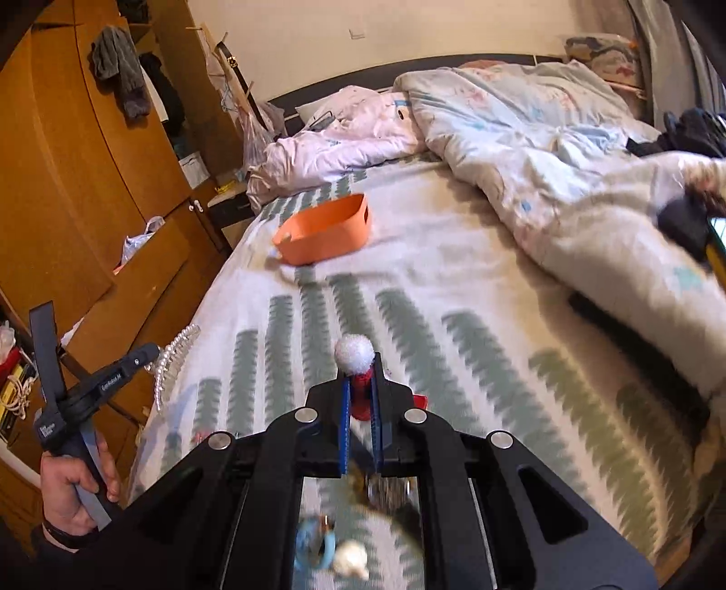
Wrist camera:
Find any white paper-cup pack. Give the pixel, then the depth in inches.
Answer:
White paper-cup pack not found
